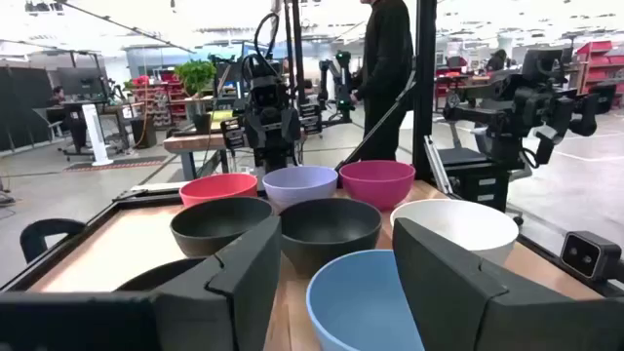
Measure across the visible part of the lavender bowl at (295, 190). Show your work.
True size ≈ 14.8 cm
Edges: (266, 193), (337, 175)
Apparent size = sqrt((337 - 266)^2 + (193 - 175)^2) = 73 px
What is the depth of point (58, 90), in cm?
516.1
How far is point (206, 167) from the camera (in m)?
2.151
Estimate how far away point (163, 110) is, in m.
5.338
